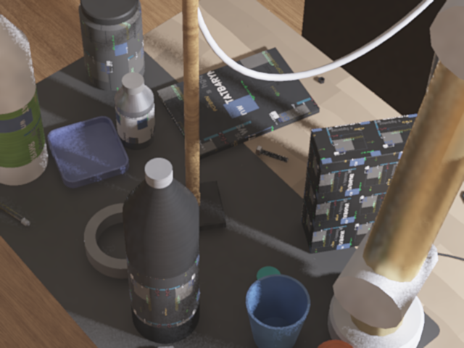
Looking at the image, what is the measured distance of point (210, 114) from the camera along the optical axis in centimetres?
176.4

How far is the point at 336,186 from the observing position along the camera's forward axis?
1518 millimetres

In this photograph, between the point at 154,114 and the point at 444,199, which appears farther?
the point at 154,114

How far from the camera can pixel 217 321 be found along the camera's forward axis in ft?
5.142

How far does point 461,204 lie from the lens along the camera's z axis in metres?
1.688

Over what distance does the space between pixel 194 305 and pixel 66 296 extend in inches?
7.31

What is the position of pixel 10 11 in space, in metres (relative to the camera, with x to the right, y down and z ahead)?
(-0.535, -0.392, 2.923)

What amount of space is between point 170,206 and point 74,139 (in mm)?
435

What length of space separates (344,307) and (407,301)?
86 mm

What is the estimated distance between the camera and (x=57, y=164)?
1.703m

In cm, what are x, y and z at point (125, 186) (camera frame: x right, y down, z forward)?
(-15.0, 1.8, 169.6)

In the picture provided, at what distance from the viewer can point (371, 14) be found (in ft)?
6.692

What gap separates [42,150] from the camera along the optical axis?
5.512ft

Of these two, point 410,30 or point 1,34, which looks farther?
point 410,30

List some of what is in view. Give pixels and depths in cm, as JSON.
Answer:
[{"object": "book", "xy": [241, 103], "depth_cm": 177.9}, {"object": "cup", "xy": [277, 310], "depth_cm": 155.9}]

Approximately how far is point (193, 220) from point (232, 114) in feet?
1.370

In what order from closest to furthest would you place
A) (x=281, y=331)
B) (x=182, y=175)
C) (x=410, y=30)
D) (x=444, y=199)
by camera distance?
(x=444, y=199)
(x=281, y=331)
(x=182, y=175)
(x=410, y=30)

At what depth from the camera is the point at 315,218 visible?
1567 mm
